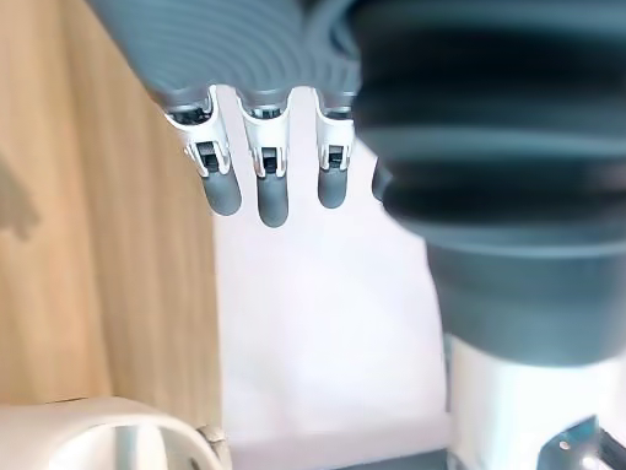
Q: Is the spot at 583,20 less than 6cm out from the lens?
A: yes
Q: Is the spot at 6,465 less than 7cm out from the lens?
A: no
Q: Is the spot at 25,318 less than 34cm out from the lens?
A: yes
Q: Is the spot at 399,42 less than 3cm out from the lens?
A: no
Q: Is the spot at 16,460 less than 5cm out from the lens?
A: no
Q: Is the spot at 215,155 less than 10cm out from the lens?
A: no
